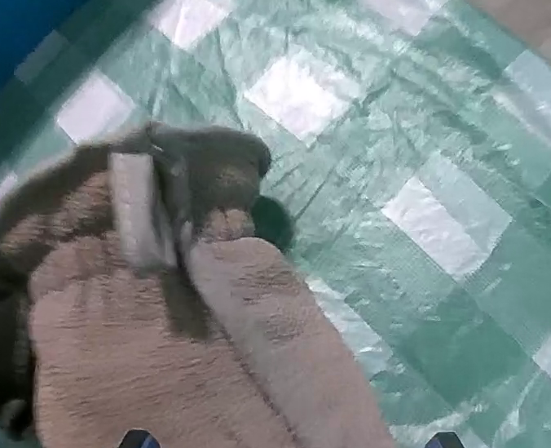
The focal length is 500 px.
**I'd like to know the distance between pixel (300, 220) and the grey mitt at (233, 441). Answer in a sentence.**
My estimate is 7.7 centimetres.

**Pixel (99, 341) and pixel (233, 52): which is further from the camera? Answer in a sentence.**
Pixel (233, 52) is the more distant one.

**What is the direct line distance between pixel (233, 52) and pixel (182, 436)? Tell me briefly.**
Estimated: 14.3 centimetres.

**Less than 8 centimetres between the lens and the grey mitt at (233, 441)? (yes/no)**
no

**Of pixel (182, 436) and pixel (4, 411), which is a longer way from the camera? Answer in a sentence.**
It would be pixel (4, 411).

**Depth estimate for pixel (465, 421), please. Answer in a sentence.**
It's 13.9 centimetres away.

**Does pixel (300, 220) sit beyond the 7 centimetres mark from the camera? (yes/no)**
yes

**What's the depth of pixel (542, 99) in this frame? Answer in a sentence.**
That's 15.9 centimetres.

